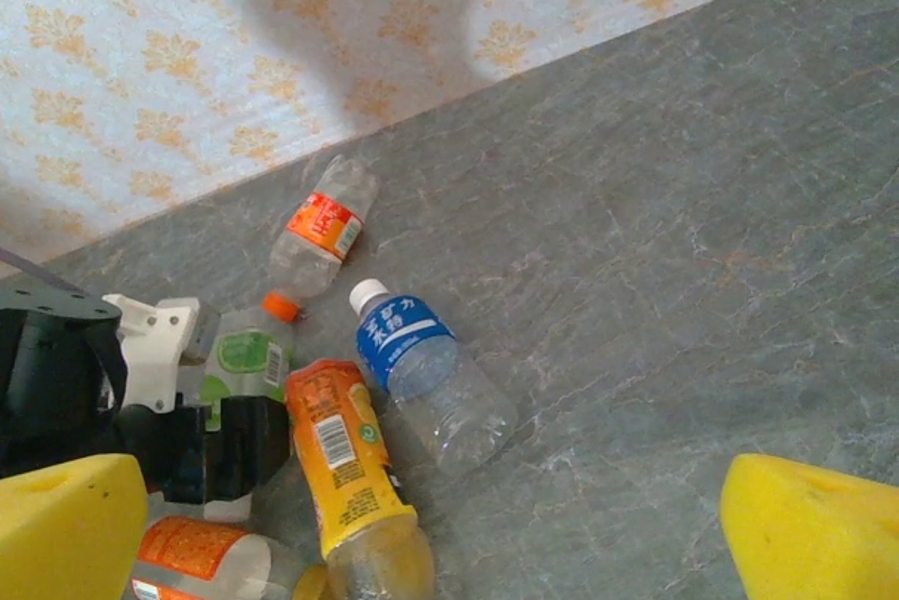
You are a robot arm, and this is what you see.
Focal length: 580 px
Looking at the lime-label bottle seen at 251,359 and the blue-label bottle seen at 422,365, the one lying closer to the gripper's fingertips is the blue-label bottle.
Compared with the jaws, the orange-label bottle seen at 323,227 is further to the left in the image.
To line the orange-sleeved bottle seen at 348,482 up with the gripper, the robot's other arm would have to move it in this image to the right.
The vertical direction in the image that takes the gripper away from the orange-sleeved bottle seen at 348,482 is up.
